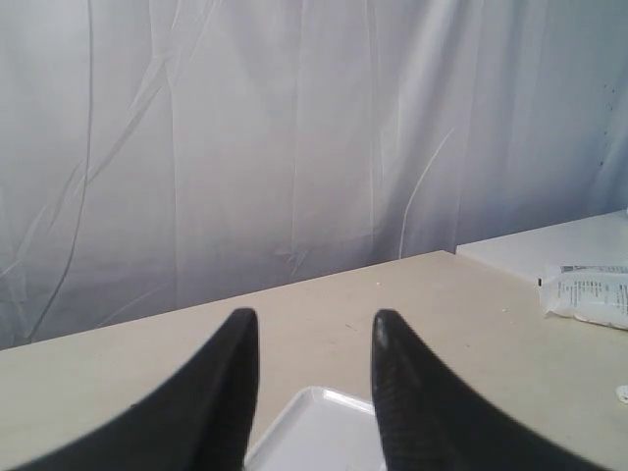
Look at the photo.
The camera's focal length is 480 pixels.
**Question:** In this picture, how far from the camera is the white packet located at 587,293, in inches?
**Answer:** ~31.8 in.

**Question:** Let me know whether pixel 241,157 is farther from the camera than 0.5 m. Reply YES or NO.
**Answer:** YES.

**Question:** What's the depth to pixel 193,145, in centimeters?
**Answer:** ~87.6 cm.

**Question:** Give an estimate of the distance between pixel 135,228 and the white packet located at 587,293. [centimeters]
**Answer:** ~77.9 cm.

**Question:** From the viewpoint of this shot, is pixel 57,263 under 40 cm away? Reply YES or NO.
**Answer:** NO.

